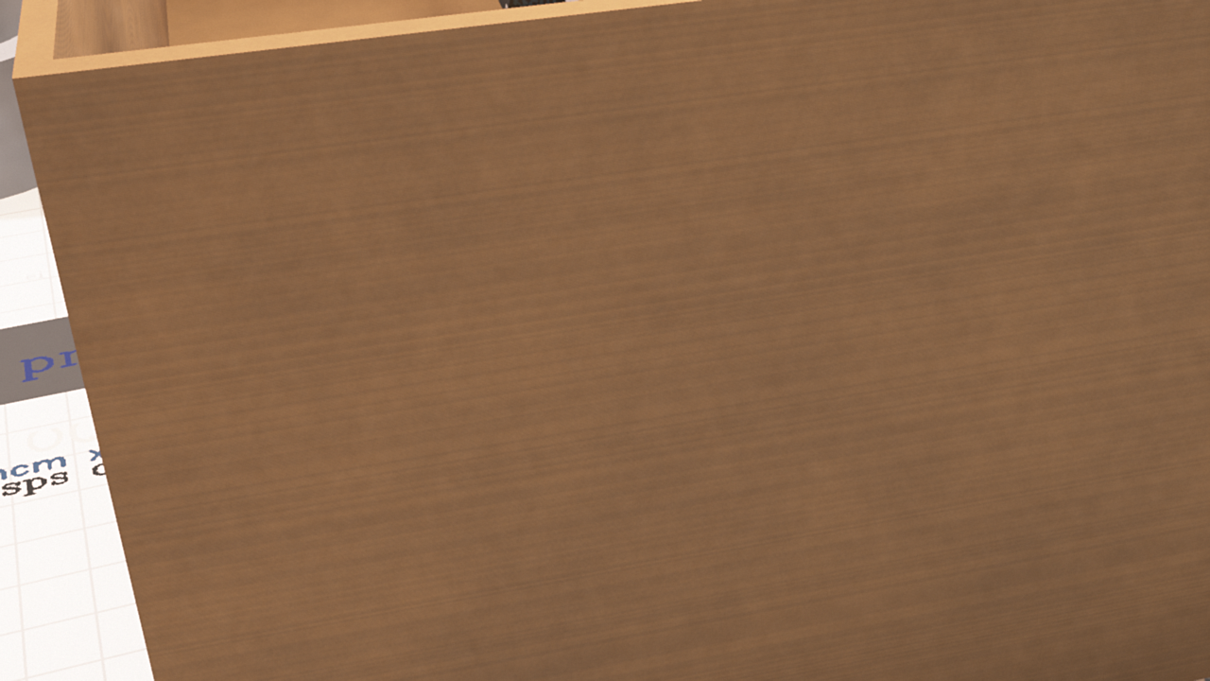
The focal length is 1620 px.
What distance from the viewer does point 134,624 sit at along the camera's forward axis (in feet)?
1.242

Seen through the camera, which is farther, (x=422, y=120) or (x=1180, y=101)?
(x=1180, y=101)

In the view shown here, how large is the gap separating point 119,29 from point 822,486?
19.8 cm

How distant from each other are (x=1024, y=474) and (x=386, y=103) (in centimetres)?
14.7

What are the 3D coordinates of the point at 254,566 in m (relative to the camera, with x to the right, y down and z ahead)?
(-0.060, 0.038, 0.276)

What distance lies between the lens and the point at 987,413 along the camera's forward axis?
300 millimetres

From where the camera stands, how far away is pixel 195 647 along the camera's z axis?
0.282 meters

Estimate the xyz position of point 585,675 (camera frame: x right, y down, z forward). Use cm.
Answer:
(-0.4, 6.4, 30.9)

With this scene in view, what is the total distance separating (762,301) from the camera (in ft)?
0.897

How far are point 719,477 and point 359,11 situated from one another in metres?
0.452

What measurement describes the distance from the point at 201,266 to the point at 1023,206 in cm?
13.7

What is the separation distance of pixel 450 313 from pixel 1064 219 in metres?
0.108

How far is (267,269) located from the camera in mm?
247

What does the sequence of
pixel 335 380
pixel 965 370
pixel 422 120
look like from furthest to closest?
pixel 965 370 → pixel 335 380 → pixel 422 120

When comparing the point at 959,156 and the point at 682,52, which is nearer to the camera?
the point at 682,52

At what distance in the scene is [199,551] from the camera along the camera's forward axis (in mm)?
272

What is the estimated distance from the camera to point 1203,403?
12.29 inches

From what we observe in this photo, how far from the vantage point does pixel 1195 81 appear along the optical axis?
0.892 feet

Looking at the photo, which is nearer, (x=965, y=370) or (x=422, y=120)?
(x=422, y=120)

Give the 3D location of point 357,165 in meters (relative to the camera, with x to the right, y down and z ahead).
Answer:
(-0.037, -0.026, 0.242)

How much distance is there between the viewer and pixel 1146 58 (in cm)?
26.7

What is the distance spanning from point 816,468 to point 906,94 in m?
0.074

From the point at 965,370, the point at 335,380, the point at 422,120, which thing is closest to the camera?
the point at 422,120
